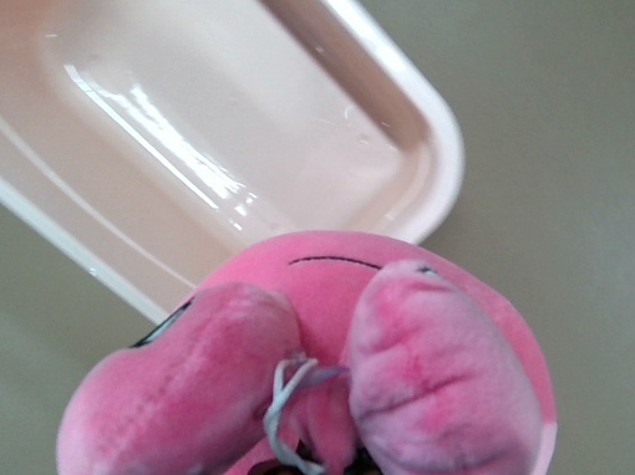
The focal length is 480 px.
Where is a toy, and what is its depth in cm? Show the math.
Location: (331, 341)
Edges: (111, 354), (554, 411)
Size in the image = √((554 − 111)² + (411 − 354)²) = 447 px
Actual size ≈ 10.3 cm
Distance = focal length × actual size / size in the image = 480 × 10.3 / 447 = 11.1 cm
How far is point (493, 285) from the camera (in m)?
0.47
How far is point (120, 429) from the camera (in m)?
0.09
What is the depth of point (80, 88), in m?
0.41
